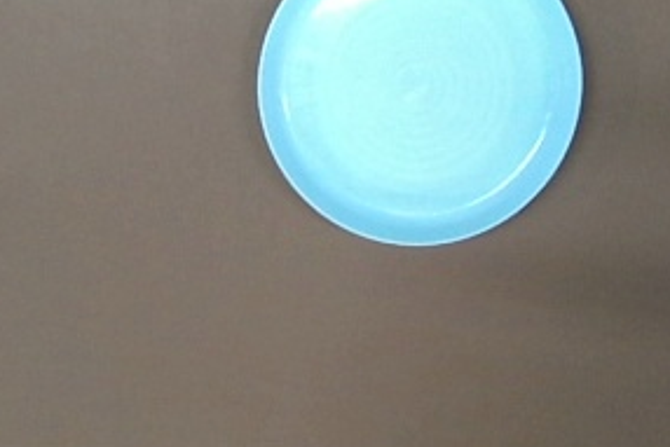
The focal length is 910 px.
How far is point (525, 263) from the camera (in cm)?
55.2
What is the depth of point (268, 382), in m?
0.598
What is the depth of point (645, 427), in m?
0.559
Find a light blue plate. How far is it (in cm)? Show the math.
Pixel: (420, 52)
Opposite edges: (258, 84), (582, 84)
Size in the image = 582 - 258 = 324 px
True size ≈ 18.6 cm
Depth = focal length × true size / size in the image = 910 × 18.6 / 324 = 52.2 cm
